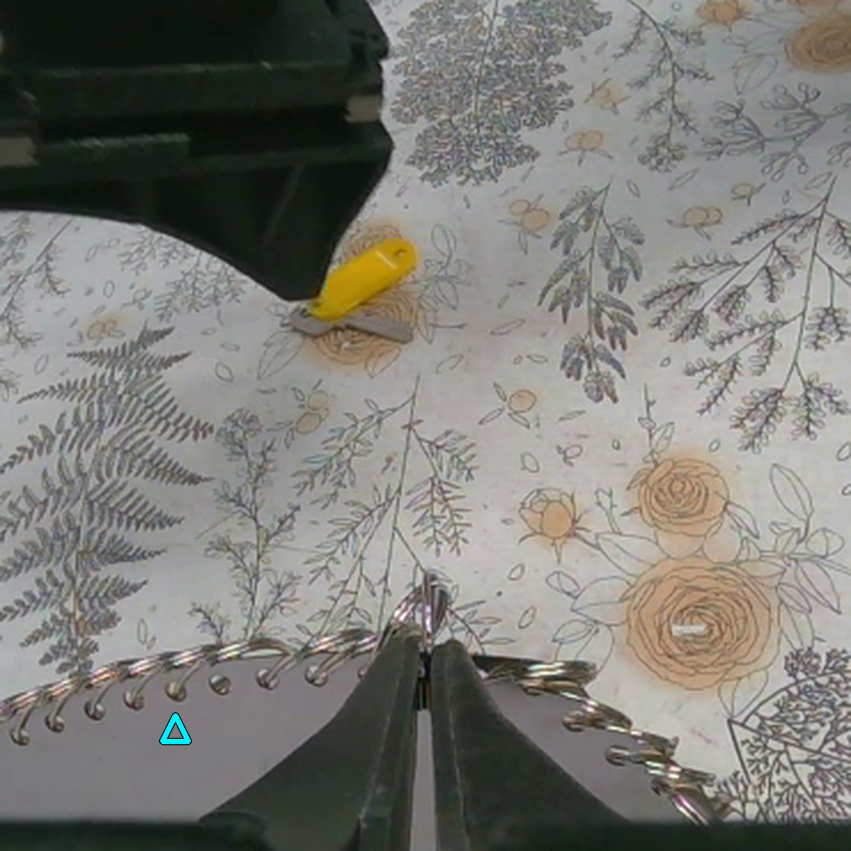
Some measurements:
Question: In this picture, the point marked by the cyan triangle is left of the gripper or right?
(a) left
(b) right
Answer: a

